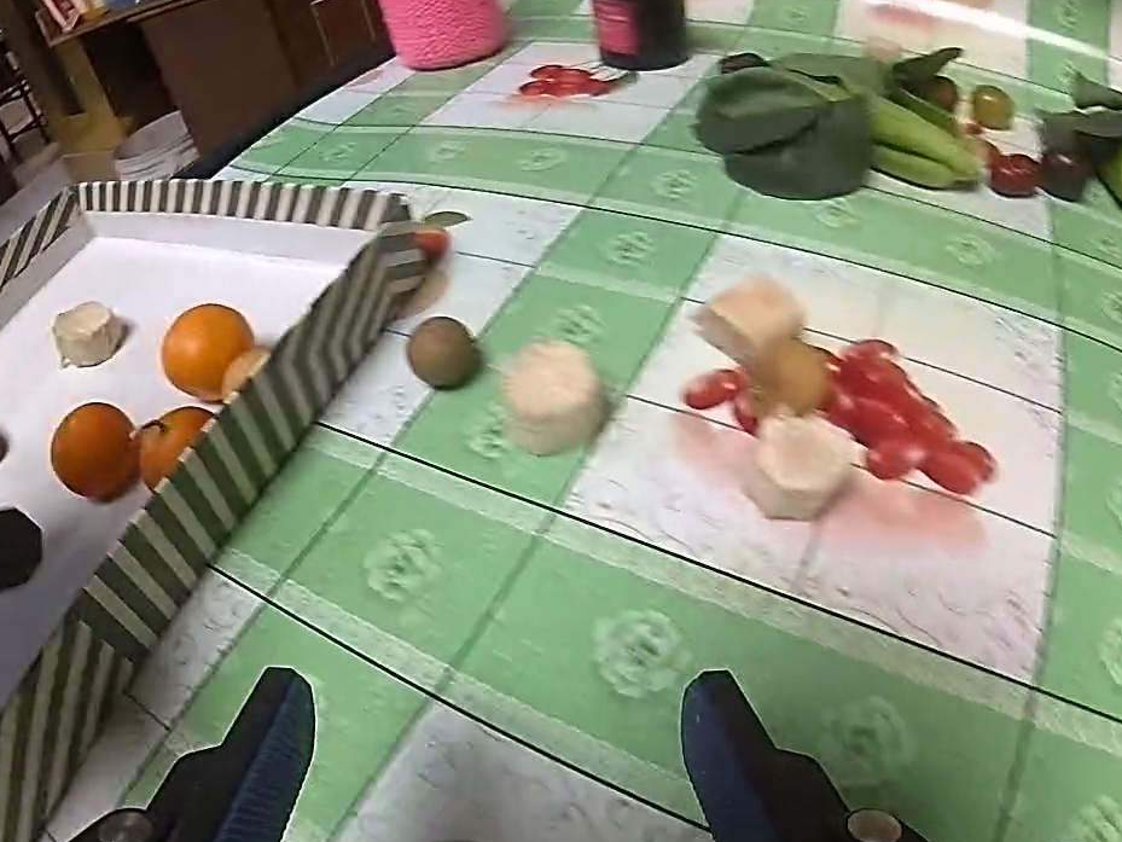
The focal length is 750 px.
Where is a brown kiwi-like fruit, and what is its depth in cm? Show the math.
Location: (445, 355)
Endpoints: (416, 326), (472, 382)
Span in pixels = sqrt((472 - 416)**2 + (382 - 326)**2) = 79 px
Actual span ~ 2.5 cm
Distance from the camera = focal length * actual span / span in pixels = 750 * 2.5 / 79 = 23.7 cm
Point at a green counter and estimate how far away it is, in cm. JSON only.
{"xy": [1018, 506], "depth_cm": 16.8}
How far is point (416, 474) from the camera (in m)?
0.218
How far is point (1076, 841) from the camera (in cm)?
11.5
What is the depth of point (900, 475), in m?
0.183
